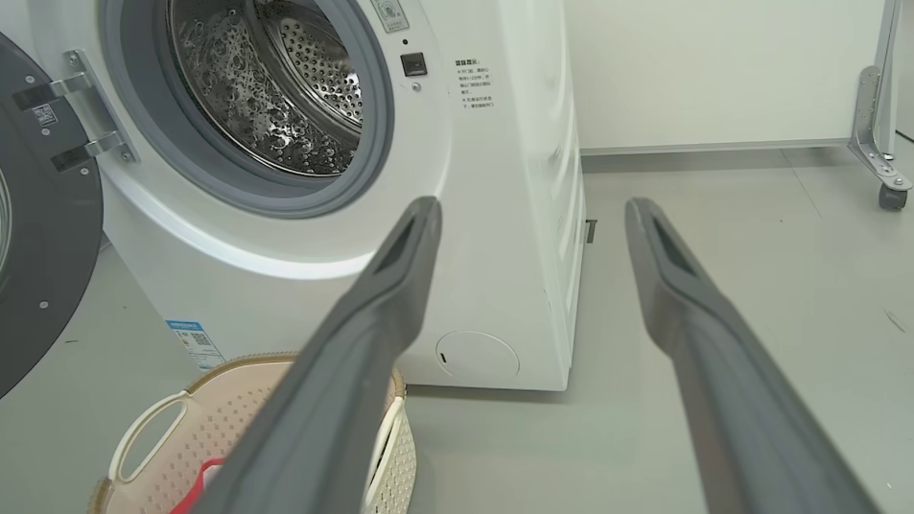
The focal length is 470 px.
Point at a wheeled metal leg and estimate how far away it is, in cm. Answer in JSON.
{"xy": [892, 196], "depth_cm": 84.3}
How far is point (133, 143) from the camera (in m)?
0.54
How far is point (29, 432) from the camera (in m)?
0.71
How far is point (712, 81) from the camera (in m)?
0.97
